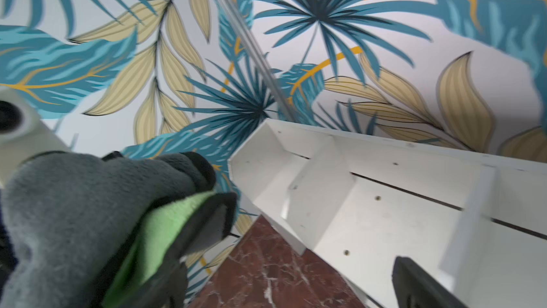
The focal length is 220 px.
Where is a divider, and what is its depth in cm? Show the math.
Location: (320, 188)
Edge pixels: (293, 230), (341, 154)
Size in pixels = √((341 - 293)² + (230 - 154)²) = 90 px
True size ≈ 13.4 cm
Distance = focal length × true size / size in pixels = 220 × 13.4 / 90 = 32.8 cm
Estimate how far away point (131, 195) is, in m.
0.116
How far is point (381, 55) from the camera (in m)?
0.469
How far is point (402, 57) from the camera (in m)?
0.441
